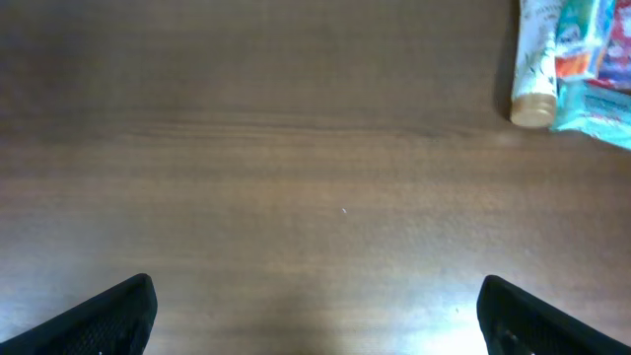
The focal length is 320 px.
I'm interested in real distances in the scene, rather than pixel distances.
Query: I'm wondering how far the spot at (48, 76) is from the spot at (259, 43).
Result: Approx. 12.5 inches.
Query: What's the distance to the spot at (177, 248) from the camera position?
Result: Approx. 16.6 inches.
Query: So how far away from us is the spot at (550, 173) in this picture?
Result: Approx. 16.7 inches.
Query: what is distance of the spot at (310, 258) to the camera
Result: Approx. 16.3 inches.
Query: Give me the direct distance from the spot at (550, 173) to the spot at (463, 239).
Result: Approx. 5.9 inches.
